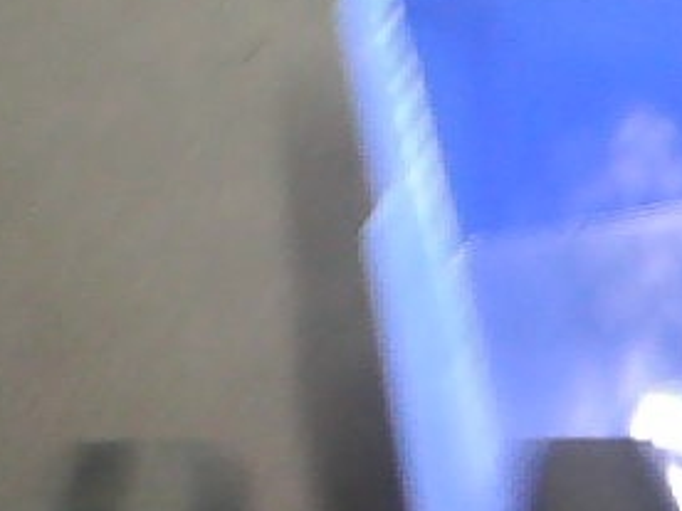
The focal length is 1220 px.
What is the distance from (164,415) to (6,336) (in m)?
0.10

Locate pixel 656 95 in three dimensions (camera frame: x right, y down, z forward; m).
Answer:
(0.122, -0.062, 0.469)

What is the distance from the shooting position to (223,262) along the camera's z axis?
578 millimetres

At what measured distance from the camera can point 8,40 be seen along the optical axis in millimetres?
715

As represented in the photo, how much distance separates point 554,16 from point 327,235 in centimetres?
18.4

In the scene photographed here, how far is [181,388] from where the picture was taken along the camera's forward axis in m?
0.53

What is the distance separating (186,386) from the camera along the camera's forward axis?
53.3 cm

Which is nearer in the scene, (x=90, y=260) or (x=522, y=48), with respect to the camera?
(x=522, y=48)

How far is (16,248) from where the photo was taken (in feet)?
2.00

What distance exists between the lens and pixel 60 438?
525 mm

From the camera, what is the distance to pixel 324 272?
1.836 feet

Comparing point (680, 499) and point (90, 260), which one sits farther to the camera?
point (90, 260)

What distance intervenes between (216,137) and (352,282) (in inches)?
5.38

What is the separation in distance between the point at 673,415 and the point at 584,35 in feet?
0.48

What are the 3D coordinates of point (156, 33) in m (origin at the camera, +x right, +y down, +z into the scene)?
(-0.107, -0.129, 0.701)

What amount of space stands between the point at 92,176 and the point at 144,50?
0.324 feet

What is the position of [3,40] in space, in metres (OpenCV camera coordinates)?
(-0.199, -0.127, 0.716)

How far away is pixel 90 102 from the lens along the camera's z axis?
2.200 feet

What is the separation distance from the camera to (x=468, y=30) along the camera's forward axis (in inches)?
16.88

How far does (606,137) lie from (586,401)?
0.10m

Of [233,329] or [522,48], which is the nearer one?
[522,48]
